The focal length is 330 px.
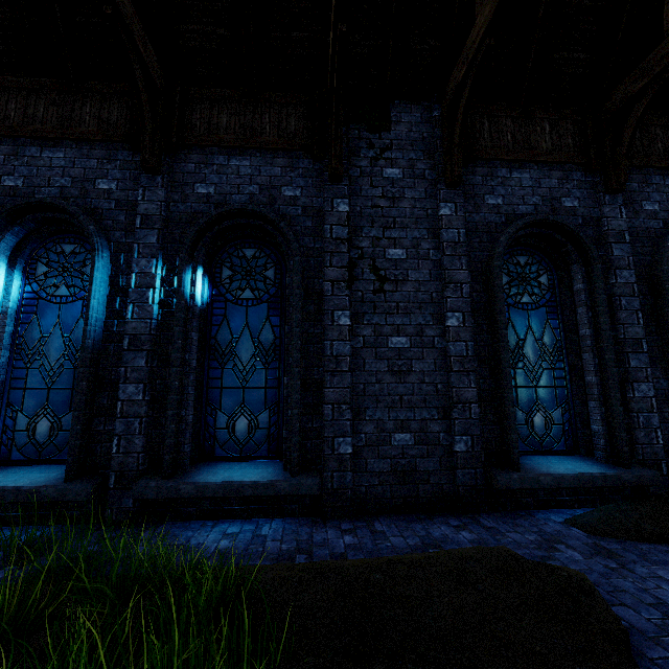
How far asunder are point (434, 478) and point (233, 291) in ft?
14.5

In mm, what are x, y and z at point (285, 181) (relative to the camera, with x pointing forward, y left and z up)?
(5707, 829, 2613)

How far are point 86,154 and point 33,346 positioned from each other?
3250 mm

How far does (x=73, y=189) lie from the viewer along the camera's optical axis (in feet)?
17.7

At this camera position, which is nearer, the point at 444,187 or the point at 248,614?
the point at 248,614

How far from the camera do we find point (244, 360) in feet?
18.2

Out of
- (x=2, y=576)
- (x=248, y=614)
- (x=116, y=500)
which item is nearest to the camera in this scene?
(x=248, y=614)

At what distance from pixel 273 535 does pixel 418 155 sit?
642cm

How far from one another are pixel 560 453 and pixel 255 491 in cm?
503

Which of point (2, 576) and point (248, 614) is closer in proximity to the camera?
point (248, 614)

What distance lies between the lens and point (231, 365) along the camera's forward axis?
217 inches

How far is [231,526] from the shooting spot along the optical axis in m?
4.52

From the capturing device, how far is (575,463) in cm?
527

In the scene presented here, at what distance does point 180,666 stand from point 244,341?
14.0ft

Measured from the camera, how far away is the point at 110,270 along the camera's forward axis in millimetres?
5230

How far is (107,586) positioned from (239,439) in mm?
2679

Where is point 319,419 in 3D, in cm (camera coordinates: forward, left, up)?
(508, 23, -129)

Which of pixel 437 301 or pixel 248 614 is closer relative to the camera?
pixel 248 614

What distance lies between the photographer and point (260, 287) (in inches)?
227

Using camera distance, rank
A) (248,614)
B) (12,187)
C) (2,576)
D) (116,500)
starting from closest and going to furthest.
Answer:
(248,614) → (2,576) → (116,500) → (12,187)

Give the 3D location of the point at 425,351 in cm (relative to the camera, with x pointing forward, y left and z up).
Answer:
(538, -147, -28)

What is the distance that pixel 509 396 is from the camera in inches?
200

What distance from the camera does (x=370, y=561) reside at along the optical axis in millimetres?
3252
